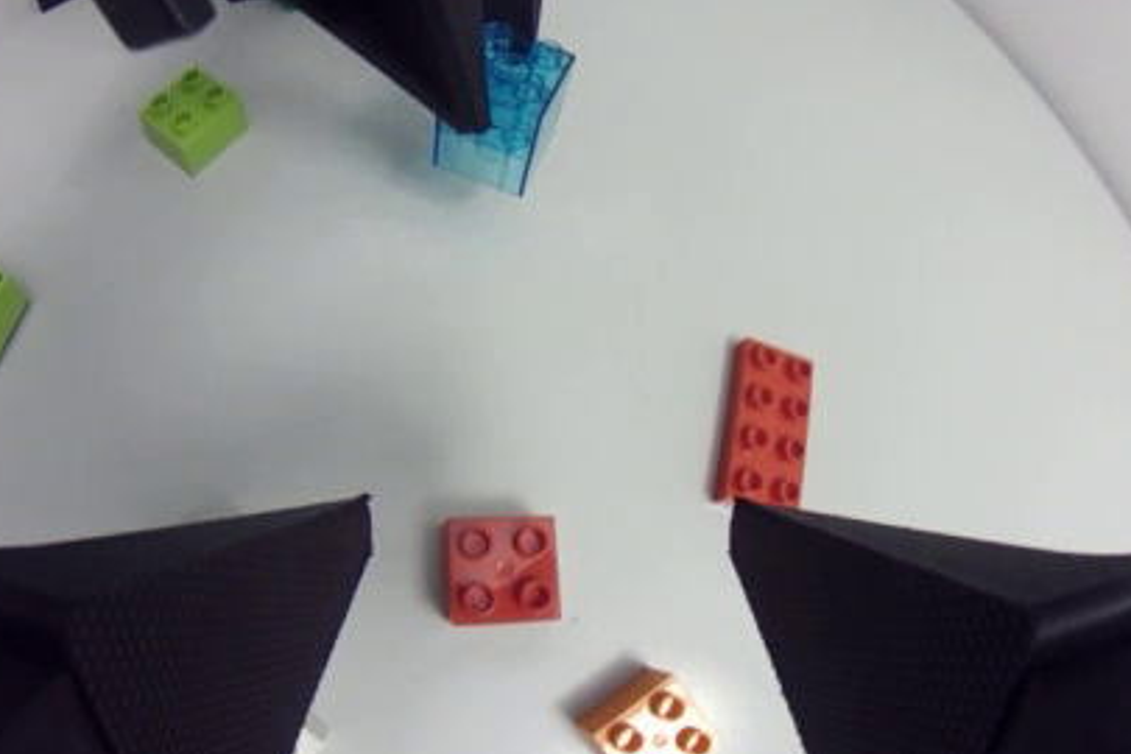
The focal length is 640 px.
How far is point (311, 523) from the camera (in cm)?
9.0
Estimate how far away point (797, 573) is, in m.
0.09
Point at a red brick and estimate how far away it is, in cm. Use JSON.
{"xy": [501, 568], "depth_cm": 17.2}
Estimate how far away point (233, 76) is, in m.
0.23
